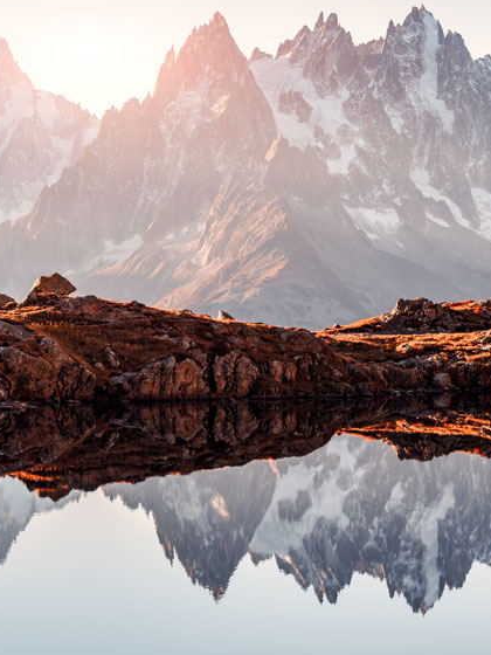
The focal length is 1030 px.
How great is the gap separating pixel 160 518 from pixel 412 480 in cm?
1825

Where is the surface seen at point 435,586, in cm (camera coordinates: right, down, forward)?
(597, 814, 3313)

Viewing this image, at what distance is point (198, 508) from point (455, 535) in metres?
11.2

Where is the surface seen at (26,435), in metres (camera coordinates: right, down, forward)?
(-14.61, 7.21, 68.68)

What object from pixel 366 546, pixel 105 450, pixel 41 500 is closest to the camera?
pixel 366 546

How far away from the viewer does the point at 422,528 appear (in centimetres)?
4295

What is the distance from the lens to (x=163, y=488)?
5056 centimetres

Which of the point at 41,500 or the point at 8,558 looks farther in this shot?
the point at 41,500

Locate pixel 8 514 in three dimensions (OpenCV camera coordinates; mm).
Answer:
(-9789, 7711, 42692)

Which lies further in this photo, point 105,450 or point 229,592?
point 105,450

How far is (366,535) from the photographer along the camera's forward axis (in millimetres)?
40999

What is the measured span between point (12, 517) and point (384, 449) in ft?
106

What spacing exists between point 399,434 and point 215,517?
36.5 m

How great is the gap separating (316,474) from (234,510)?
1251cm

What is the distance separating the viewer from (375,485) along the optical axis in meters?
53.0

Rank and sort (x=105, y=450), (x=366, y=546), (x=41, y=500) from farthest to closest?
1. (x=105, y=450)
2. (x=41, y=500)
3. (x=366, y=546)

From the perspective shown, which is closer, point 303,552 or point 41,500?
point 303,552

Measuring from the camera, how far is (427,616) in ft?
99.8

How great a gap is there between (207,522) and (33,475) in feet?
43.4

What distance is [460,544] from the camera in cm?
3960

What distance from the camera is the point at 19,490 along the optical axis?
156 ft

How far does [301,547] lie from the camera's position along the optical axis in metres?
38.6

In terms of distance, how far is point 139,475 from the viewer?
5454cm
